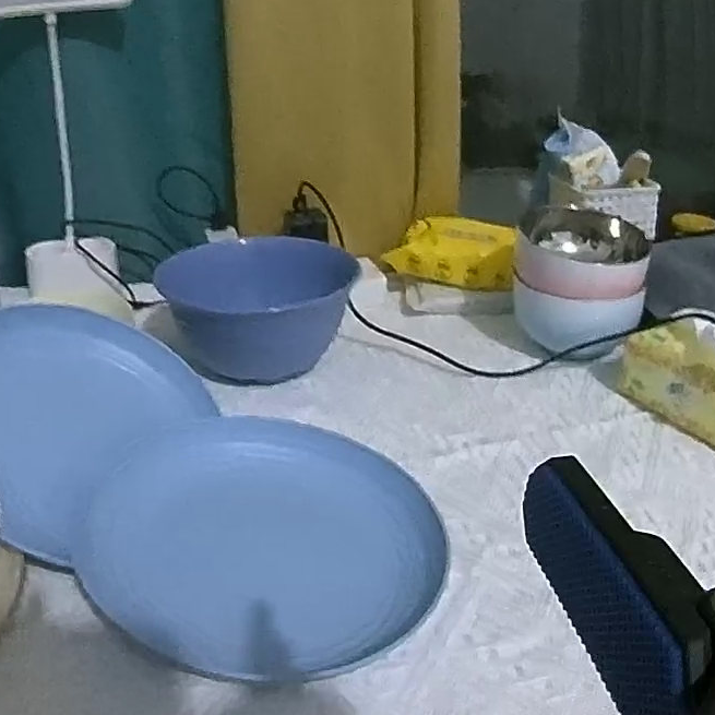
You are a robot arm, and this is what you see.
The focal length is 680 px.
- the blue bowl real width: 126 mm
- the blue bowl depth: 605 mm
